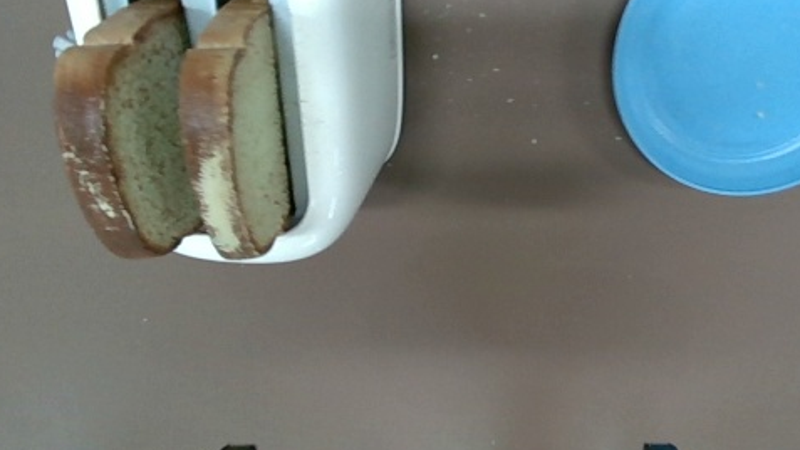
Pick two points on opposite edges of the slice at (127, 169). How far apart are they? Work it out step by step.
True size ≈ 10.5 cm
Opposite edges: (117, 13), (133, 256)
Apparent size = √((133 − 117)² + (256 − 13)²) = 244 px
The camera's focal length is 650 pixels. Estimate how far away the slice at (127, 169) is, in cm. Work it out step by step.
Depth = focal length × true size / apparent size = 650 × 10.5 / 244 = 28.0 cm
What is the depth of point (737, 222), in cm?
51.6
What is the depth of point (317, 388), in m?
0.607
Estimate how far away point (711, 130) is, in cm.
47.7
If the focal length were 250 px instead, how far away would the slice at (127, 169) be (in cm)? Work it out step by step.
Depth = focal length × true size / apparent size = 250 × 10.5 / 244 = 10.8 cm
